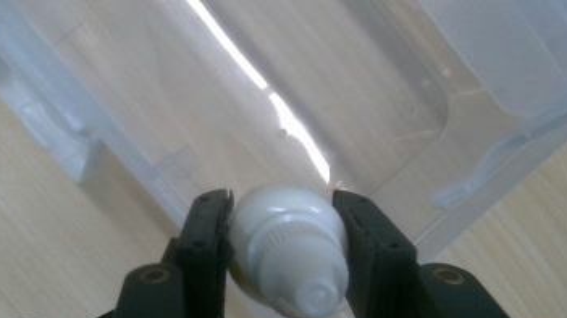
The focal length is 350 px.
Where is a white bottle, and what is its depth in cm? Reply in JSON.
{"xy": [286, 230], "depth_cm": 7.7}
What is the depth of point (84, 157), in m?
0.168
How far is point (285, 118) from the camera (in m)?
0.240
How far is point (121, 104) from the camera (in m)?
0.232
